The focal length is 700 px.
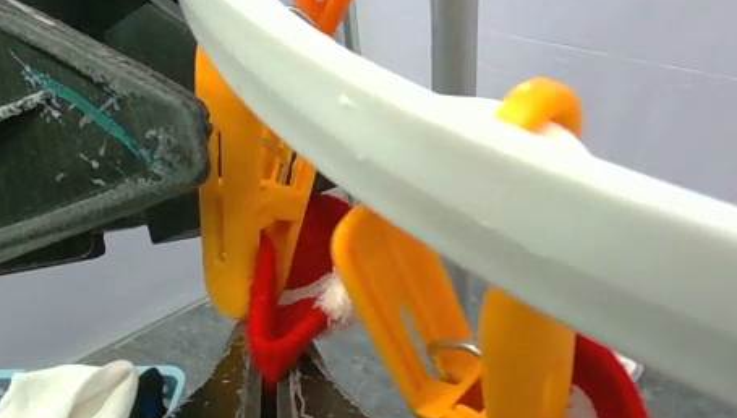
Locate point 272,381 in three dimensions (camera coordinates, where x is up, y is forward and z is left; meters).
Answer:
(-0.027, 0.105, 0.015)

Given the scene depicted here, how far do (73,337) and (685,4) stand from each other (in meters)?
0.656

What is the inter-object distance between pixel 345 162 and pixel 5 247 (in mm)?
81

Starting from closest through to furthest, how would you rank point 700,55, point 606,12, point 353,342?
point 700,55
point 606,12
point 353,342

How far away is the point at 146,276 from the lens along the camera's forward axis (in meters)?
0.786

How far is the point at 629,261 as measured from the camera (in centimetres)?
6.4

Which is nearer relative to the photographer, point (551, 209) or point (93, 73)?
point (551, 209)

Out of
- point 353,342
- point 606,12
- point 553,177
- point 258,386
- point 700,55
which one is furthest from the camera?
point 353,342

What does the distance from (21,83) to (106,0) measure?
0.074 metres

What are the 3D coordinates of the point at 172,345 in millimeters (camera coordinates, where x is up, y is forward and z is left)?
(-139, 686, 200)

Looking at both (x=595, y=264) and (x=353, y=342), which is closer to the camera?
(x=595, y=264)

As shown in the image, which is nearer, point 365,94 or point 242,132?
point 365,94

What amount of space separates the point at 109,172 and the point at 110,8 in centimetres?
9.1

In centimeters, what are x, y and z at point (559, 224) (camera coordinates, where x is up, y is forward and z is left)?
(-0.2, 6.6, -1.7)

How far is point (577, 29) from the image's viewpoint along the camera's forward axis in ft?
1.992

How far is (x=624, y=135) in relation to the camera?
608 millimetres

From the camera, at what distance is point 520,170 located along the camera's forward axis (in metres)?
0.067

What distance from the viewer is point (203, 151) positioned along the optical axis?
4.36 inches

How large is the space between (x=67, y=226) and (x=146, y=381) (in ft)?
1.390

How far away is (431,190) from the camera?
74mm

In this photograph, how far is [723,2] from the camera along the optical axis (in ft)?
1.682

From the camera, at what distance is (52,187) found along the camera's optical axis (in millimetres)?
123

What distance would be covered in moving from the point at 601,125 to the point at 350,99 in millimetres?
580
